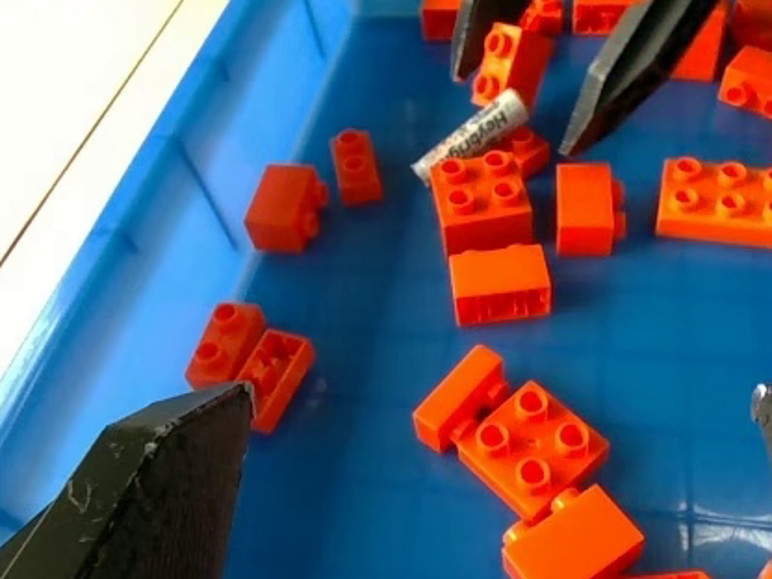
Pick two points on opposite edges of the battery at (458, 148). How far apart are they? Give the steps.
Real size ≈ 4.5 cm
Endpoints: (420, 177), (522, 101)
Size in pixels = √((522 - 420)² + (177 - 101)²) = 127 px
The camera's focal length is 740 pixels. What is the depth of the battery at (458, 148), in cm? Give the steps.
Distance = focal length × real size / size in pixels = 740 × 4.5 / 127 = 26.2 cm
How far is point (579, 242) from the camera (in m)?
0.24
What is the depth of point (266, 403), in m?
0.21
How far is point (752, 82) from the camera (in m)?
0.27
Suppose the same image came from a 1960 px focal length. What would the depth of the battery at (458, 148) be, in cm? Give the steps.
Distance = focal length × real size / size in pixels = 1960 × 4.5 / 127 = 69.4 cm
